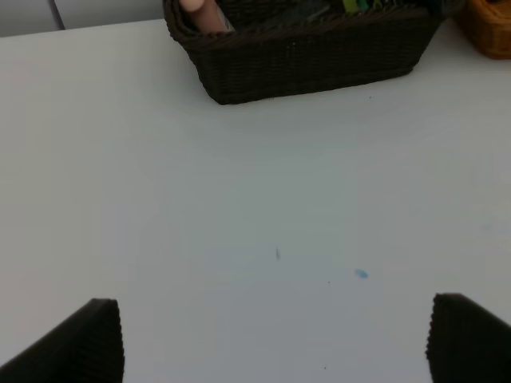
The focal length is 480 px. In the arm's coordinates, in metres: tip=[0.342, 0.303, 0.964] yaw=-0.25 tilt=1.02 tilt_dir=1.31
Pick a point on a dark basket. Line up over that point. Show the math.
Dark basket: pixel (311, 61)
Going straight down, the gripper lands: below the image
Gap right in the image ~ 0.058 m
Gap up in the image ~ 0.359 m
Image right, in the arm's axes = (cos(yaw), sin(yaw)) = (cos(-0.25), sin(-0.25)) = (0.969, -0.247)
Image up, in the arm's axes = (-sin(yaw), cos(yaw)) = (0.247, 0.969)
Move = gap right * image right + gap up * image up = 0.058 * (0.969, -0.247) + 0.359 * (0.247, 0.969) = (0.145, 0.334) m
Target = tip + move = (0.342, 0.303) + (0.145, 0.334) = (0.487, 0.637) m
Length of the move = sqrt(0.145**2 + 0.334**2) = 0.364 m
Already lined up (within 0.02 m)? 0.364 >= 0.02, so no
